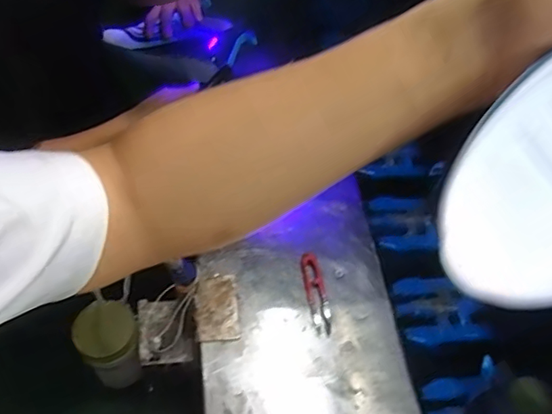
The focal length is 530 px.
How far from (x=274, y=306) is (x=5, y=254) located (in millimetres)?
424

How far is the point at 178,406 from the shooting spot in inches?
45.51

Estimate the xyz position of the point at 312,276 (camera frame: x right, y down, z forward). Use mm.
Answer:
(45, 87, 670)

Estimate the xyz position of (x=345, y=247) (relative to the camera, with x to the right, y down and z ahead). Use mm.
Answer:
(91, 54, 703)

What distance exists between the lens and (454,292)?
0.71m

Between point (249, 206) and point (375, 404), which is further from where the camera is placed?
point (375, 404)

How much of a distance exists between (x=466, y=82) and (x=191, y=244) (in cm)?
18.2

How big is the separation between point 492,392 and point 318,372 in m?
0.18

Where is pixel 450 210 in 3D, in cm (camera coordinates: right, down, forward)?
(8.0, 0.2, 24.5)

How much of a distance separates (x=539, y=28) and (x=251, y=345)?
18.18 inches

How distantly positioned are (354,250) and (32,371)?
78.3 cm

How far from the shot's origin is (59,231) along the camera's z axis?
0.896 ft

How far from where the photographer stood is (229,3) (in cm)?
113.8

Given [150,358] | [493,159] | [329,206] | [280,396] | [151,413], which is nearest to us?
[493,159]

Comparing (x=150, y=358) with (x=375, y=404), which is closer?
(x=375, y=404)

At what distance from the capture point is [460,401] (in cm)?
62.1

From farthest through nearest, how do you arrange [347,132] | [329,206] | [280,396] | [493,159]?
1. [329,206]
2. [280,396]
3. [347,132]
4. [493,159]

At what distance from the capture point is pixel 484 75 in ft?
0.87

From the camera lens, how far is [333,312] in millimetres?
646

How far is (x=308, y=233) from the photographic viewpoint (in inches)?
27.72

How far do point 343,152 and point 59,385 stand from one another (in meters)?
1.04

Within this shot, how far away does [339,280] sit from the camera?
2.218ft

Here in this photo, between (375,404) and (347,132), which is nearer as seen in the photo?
(347,132)
